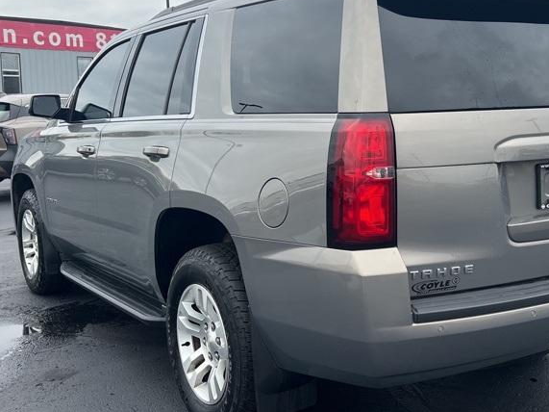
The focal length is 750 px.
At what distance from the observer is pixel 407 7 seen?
2.77 meters

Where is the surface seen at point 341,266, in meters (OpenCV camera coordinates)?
(0.23, 0.21, 2.55)

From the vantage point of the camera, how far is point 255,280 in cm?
292

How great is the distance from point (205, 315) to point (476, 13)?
1.73 metres

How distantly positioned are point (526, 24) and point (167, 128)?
1.75 metres

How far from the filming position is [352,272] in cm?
253

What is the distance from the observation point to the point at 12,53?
89.9ft

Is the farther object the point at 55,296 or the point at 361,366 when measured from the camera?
the point at 55,296

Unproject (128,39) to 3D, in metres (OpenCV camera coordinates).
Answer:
(-0.90, -1.02, 4.64)

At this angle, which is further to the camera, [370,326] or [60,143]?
[60,143]

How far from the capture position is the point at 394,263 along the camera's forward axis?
2534 mm

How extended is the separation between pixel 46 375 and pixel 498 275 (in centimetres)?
264

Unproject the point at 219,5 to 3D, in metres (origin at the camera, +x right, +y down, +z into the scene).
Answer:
(-0.26, -0.97, 3.62)

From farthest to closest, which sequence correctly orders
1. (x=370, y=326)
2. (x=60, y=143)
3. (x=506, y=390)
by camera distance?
(x=60, y=143), (x=506, y=390), (x=370, y=326)

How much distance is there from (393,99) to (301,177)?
0.43 m

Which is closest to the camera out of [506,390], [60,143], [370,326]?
[370,326]

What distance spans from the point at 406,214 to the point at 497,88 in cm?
68

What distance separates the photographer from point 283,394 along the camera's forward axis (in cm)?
310

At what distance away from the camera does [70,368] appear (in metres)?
4.31

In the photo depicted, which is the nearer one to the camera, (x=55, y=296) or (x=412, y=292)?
(x=412, y=292)

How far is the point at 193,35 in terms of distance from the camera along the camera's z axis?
379cm

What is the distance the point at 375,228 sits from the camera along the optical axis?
101 inches

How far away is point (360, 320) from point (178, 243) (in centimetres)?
151
